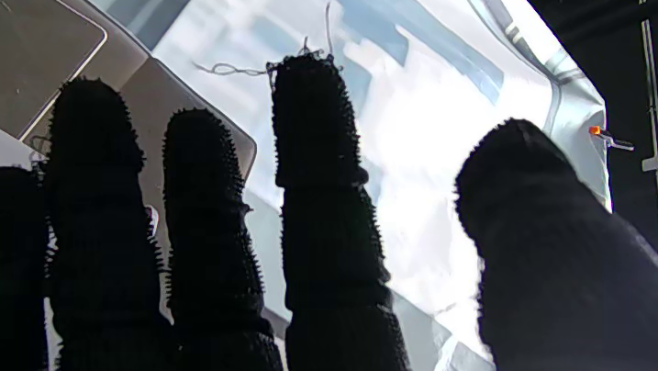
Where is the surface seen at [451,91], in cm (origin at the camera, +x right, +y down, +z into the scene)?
(21.8, -17.3, 94.1)

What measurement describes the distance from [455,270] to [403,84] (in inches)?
12.20

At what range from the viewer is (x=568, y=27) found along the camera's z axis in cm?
321.3

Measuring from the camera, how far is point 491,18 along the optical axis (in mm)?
1115

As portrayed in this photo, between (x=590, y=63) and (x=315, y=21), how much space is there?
2759 mm

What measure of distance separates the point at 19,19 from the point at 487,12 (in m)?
0.936

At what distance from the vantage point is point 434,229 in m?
0.808

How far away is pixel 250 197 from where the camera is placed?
575 mm

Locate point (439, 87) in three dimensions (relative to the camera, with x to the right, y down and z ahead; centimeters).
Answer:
(19.2, -17.6, 91.8)

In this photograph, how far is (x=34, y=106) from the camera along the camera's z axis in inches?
17.61

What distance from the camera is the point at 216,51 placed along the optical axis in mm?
612

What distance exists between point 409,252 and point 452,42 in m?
0.463

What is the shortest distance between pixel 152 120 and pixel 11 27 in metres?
0.168

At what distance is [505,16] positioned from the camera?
1122 mm

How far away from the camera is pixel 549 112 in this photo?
1.167 metres

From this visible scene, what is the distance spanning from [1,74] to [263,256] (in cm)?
32.6

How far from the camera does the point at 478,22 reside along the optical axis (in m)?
1.093

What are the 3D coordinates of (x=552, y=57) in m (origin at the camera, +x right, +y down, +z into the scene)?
(0.509, -0.299, 1.215)
